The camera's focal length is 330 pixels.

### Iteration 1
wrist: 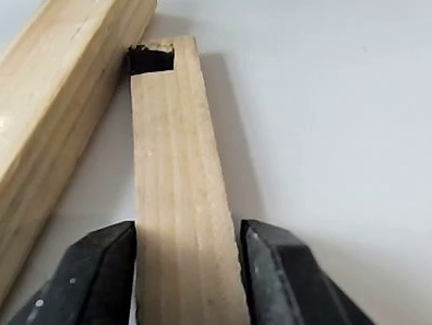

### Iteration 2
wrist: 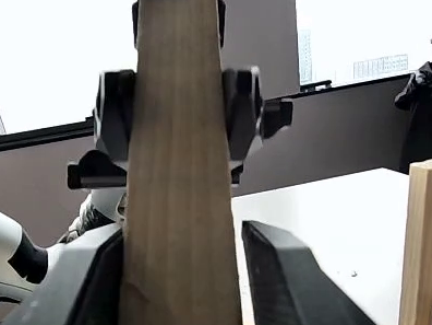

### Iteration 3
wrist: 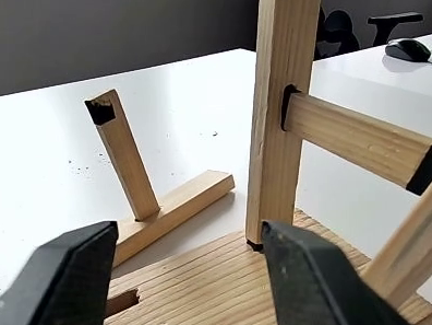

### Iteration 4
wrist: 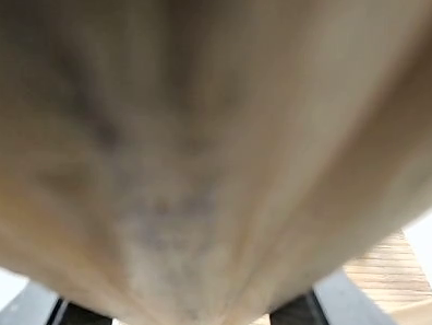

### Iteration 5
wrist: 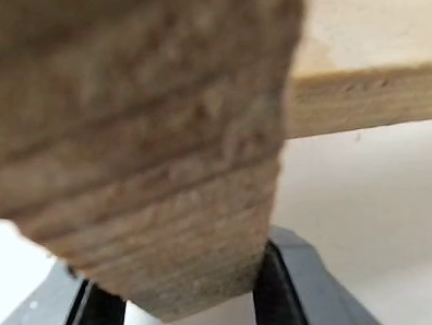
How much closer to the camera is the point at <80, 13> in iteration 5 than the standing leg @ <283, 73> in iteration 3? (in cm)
19.3 centimeters
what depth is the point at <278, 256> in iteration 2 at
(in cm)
7.3 centimeters
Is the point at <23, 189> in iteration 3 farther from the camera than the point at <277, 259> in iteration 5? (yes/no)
Yes
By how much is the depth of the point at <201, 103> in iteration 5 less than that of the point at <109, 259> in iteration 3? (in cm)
4.7 centimeters
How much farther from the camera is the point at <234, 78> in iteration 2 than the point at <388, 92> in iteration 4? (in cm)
9.1 centimeters
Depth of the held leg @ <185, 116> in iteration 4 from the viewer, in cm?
3.5 centimeters
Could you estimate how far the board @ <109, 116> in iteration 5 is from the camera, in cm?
4.2 centimeters
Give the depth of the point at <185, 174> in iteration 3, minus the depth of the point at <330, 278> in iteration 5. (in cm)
34.6 centimeters
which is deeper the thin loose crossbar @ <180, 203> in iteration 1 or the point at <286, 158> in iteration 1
The point at <286, 158> in iteration 1
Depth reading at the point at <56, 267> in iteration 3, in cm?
6.6 centimeters
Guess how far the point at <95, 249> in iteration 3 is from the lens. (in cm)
8.1 centimeters
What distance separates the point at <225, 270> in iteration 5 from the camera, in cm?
7.2 centimeters
